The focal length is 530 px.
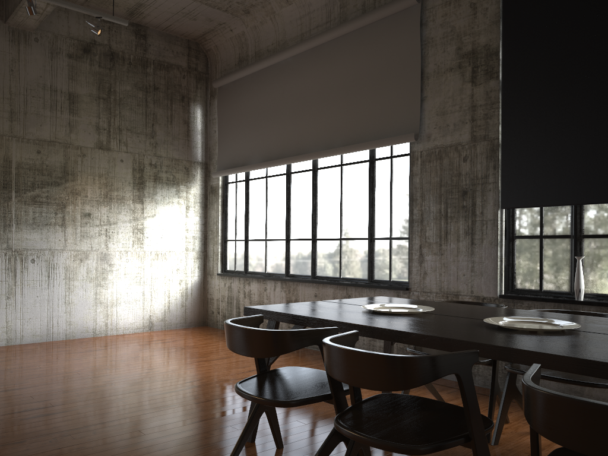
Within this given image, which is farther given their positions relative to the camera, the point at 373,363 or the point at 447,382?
the point at 447,382

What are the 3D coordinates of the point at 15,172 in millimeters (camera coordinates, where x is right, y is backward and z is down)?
(-4236, -7717, -1063)

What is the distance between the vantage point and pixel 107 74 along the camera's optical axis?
862 centimetres

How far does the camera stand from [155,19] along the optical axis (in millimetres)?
8808

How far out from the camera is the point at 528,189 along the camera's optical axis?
5.27 meters

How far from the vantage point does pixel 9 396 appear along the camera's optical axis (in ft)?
16.5

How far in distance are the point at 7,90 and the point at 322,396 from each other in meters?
7.09

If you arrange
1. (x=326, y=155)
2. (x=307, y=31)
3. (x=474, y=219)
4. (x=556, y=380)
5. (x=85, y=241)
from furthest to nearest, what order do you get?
(x=85, y=241) > (x=307, y=31) > (x=326, y=155) > (x=474, y=219) > (x=556, y=380)

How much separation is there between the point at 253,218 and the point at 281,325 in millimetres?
1921

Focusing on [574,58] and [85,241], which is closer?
[574,58]

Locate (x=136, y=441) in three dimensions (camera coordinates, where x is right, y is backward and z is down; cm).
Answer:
(-125, -392, 146)

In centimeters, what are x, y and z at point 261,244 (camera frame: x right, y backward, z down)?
(-71, -874, -1)

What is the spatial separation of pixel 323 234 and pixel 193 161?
11.1 ft

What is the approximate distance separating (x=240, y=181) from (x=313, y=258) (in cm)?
234

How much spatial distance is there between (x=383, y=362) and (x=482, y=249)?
3.70 metres

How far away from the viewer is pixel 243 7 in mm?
8321

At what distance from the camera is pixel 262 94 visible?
854 centimetres

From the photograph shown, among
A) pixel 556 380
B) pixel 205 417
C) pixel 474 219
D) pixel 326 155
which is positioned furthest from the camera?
pixel 326 155

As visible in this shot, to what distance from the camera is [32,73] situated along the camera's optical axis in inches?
310

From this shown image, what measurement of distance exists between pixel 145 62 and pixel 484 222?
6475 millimetres

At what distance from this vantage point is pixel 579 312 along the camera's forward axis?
409 centimetres

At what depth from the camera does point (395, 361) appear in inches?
89.2

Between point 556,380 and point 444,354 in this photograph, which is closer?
point 444,354
